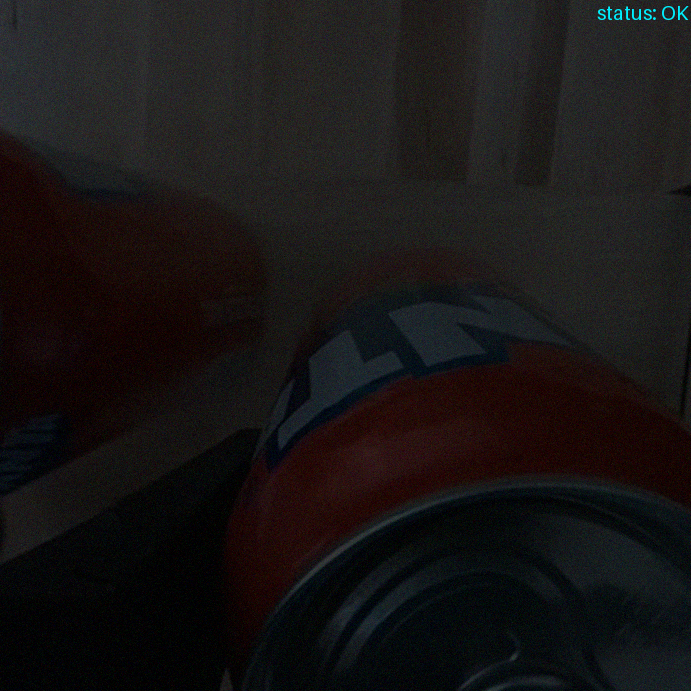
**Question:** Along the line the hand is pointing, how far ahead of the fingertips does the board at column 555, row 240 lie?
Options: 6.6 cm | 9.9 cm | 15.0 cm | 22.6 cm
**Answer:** 9.9 cm

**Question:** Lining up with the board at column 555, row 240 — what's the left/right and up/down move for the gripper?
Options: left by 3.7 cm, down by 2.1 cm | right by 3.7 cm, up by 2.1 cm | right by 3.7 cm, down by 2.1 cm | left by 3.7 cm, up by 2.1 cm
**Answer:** right by 3.7 cm, up by 2.1 cm

